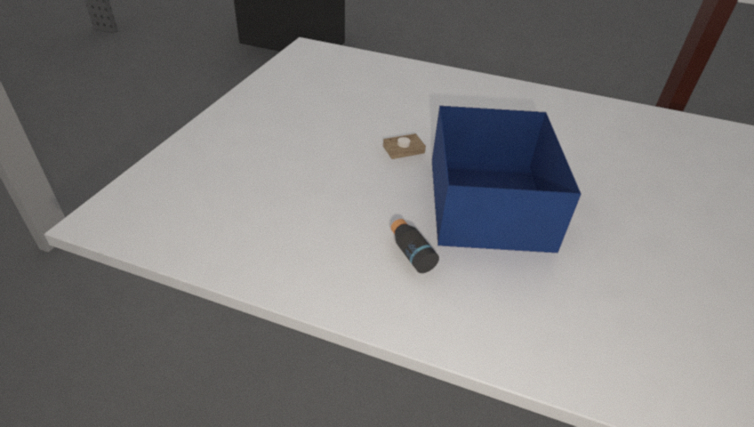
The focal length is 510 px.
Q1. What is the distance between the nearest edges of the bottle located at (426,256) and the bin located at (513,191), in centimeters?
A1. approx. 3.0 cm

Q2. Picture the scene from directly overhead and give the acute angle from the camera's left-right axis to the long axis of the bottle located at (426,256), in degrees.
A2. approx. 63°

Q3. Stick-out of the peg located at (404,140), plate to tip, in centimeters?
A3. approx. 1.0 cm

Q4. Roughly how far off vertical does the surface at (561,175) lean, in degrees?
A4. approx. 0°

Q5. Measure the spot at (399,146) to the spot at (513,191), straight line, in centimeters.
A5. approx. 35.3 cm

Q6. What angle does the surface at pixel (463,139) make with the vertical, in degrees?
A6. approx. 0°

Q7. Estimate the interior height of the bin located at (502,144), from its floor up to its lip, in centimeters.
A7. approx. 13.4 cm

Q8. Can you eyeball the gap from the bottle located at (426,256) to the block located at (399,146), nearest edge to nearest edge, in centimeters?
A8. approx. 23.3 cm

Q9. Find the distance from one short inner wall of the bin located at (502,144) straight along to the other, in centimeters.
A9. approx. 26.2 cm

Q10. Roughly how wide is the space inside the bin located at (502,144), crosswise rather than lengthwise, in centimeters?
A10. approx. 21.2 cm

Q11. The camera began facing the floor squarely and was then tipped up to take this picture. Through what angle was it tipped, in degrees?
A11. approx. 49°

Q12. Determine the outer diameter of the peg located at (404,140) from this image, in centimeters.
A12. approx. 2.7 cm

